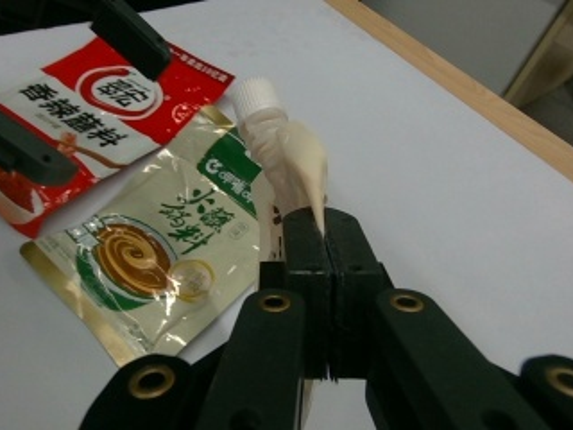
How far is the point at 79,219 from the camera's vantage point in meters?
0.274

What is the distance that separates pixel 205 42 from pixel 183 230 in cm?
26.3

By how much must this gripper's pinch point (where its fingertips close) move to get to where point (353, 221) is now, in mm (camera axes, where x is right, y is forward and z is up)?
(11, -6, 5)

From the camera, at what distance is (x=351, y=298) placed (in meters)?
0.078

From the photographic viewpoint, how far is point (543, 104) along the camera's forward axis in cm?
156.3

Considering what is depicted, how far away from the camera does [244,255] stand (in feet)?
0.884

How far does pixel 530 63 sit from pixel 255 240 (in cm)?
139.8

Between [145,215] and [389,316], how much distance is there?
8.98 inches

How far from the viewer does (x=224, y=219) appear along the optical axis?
0.282m

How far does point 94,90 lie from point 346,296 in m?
0.359

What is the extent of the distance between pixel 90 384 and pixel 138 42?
18.6cm

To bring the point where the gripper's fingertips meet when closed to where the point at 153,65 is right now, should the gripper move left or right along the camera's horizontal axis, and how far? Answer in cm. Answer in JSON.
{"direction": "left", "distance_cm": 7.9}

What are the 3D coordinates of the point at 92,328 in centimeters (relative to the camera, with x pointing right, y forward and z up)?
(-11.5, 22.8, -6.7)

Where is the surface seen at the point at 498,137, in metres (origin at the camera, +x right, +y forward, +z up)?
(0.215, 0.395, 0.079)

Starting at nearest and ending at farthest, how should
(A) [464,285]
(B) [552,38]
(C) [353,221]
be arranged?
(C) [353,221] → (A) [464,285] → (B) [552,38]

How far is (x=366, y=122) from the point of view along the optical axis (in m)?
0.381

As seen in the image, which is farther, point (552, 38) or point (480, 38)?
point (480, 38)

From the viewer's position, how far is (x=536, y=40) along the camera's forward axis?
1.230m

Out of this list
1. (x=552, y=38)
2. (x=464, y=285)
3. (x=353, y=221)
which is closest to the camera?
(x=353, y=221)

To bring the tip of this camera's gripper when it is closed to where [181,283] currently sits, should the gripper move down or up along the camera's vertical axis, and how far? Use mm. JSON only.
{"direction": "down", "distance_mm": 37}

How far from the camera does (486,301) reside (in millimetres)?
277

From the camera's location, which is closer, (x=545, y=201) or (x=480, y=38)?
(x=545, y=201)

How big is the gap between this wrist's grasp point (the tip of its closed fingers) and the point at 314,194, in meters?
0.013

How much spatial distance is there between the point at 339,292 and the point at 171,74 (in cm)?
35.0

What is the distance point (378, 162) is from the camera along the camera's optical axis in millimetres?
350

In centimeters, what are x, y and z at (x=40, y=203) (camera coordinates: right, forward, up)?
(-16.8, 26.2, 0.8)

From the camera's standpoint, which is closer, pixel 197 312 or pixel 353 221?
pixel 353 221
